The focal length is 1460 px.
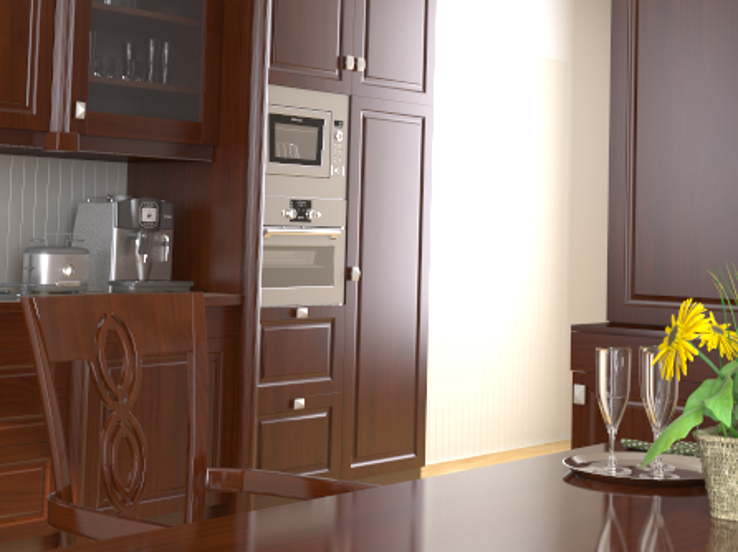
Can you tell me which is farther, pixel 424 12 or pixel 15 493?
pixel 424 12

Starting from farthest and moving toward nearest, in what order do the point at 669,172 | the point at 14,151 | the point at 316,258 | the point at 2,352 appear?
the point at 316,258
the point at 14,151
the point at 2,352
the point at 669,172

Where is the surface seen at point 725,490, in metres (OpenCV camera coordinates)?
(0.36, 0.21, 1.50)

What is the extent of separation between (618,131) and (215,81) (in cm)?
154

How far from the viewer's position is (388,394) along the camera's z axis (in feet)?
18.2

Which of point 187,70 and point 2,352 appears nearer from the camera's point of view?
point 2,352

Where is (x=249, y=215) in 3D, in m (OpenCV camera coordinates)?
(-0.40, -0.20, 4.87)

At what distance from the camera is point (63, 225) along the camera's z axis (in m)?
5.07

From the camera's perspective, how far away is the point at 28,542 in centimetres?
435

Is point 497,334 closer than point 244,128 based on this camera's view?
No

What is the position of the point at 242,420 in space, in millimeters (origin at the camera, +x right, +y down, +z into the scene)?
(-413, 468, 4890)

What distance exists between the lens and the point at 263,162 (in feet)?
16.0

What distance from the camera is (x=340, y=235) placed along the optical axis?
532 centimetres

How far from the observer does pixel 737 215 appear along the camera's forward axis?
3827mm

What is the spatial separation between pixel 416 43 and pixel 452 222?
138 centimetres

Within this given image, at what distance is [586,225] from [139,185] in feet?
10.4

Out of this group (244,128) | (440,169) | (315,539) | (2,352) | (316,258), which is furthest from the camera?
(440,169)

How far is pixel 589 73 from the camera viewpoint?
7.71 metres

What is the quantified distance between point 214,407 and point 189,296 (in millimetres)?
2699

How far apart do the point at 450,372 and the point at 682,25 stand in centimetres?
317

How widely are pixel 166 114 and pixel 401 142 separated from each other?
3.61 ft

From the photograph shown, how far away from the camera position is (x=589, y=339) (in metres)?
3.93

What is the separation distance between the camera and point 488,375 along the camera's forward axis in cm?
708
